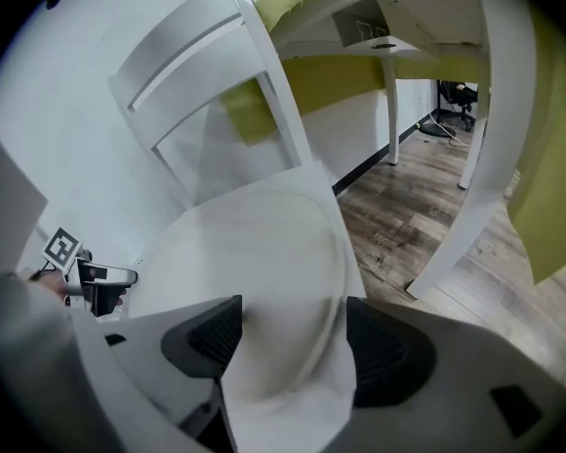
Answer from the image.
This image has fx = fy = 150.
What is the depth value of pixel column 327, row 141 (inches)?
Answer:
That's 26.0 inches.
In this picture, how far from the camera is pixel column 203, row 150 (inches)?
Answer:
The camera is 16.7 inches from pixel column 203, row 150.
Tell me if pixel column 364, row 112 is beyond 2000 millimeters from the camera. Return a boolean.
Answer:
false
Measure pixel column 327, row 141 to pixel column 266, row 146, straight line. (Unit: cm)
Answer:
Straight line: 33.6 centimeters.
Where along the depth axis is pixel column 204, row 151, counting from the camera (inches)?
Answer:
The depth is 16.8 inches.
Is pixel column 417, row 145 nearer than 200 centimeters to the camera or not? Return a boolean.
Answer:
true
